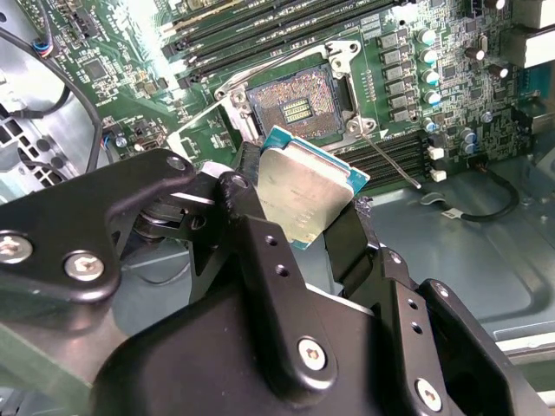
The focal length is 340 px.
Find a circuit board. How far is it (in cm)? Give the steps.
Pixel: (153, 61)
Endpoints: (87, 94), (545, 94)
Size in pixels = 545 − 87 = 458 px
Real size ≈ 31.5 cm
Depth = focal length × real size ÷ size in pixels = 340 × 31.5 ÷ 458 = 23.4 cm
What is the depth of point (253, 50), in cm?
22.1
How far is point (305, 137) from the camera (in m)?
0.256
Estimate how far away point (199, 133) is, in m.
0.258
